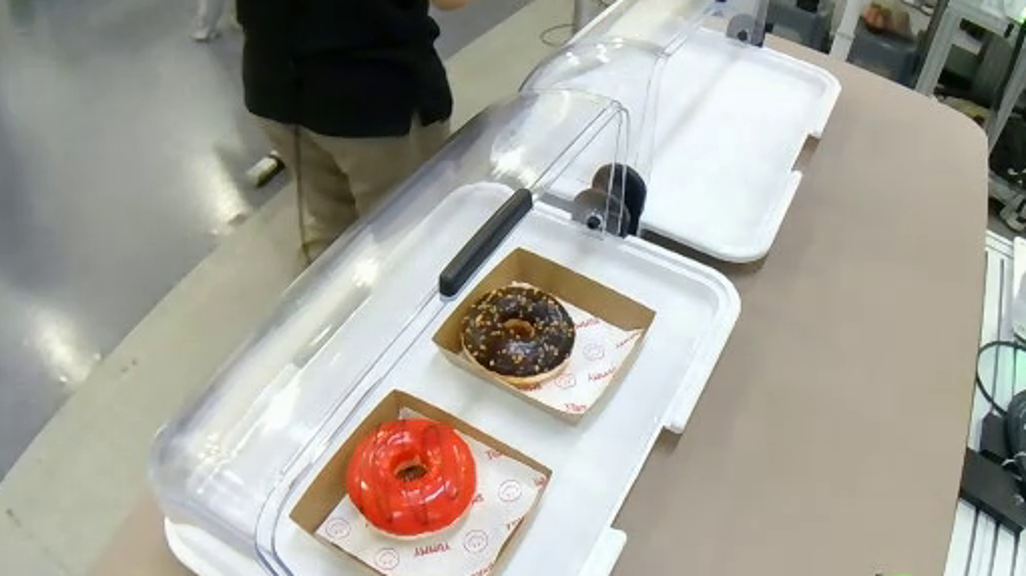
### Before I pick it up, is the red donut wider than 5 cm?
Yes

